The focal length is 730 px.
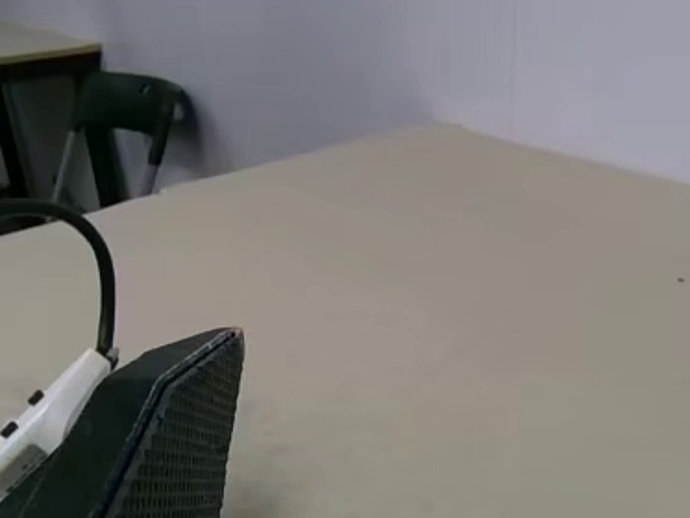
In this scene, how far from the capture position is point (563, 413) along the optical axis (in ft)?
1.250

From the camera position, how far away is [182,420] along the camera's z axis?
80 mm

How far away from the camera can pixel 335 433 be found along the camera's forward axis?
14.92 inches

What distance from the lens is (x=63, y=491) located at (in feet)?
0.214

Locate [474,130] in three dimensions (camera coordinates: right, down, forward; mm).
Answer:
(160, -159, 897)

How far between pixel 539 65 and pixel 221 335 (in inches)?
30.79

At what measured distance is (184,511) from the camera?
7.9 cm

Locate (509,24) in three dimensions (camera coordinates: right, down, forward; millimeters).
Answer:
(187, -265, 821)

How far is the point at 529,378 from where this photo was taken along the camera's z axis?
413mm

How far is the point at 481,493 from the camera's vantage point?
1.087 ft

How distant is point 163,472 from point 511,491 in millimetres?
287

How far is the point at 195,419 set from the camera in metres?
0.085

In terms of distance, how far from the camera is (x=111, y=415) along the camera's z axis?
0.243ft

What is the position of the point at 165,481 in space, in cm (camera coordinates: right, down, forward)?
(-1.8, 2.2, 7.4)

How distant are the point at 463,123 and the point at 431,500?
660mm

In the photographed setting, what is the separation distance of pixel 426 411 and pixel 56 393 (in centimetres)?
20.1
